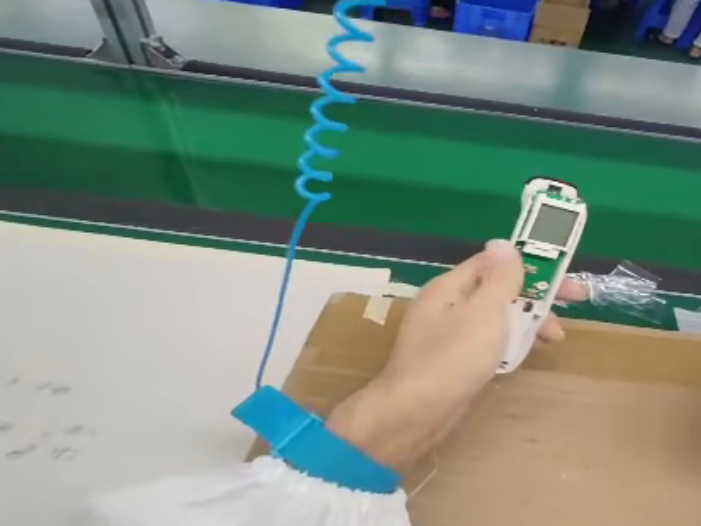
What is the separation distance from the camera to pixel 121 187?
1.035 metres

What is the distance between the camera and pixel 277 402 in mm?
246

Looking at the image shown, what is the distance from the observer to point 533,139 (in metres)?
0.638

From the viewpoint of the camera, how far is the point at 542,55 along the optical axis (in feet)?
9.188

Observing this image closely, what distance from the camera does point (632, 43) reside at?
11.446 ft

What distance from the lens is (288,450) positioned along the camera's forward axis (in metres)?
0.228

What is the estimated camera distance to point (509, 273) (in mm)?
267

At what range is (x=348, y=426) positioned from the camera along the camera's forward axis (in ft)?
0.737
